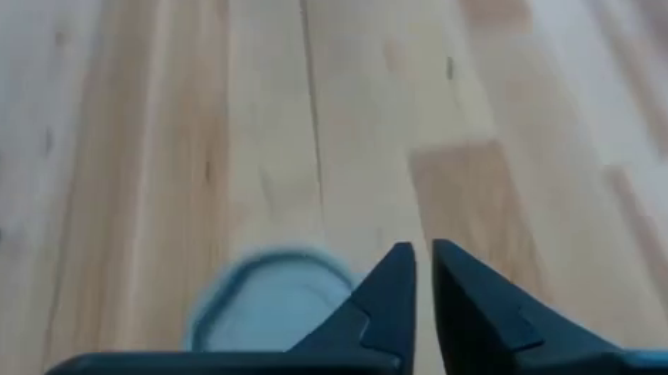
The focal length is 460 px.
> From this vantage point, how far off is the point at x=522, y=19 in mm?
254 millimetres
> Please tell me the depth of the point at x=105, y=344 as seen from the camera. Give it in mm.
199 millimetres
> What's the camera depth reading for the point at x=46, y=230 in mm?
227 millimetres
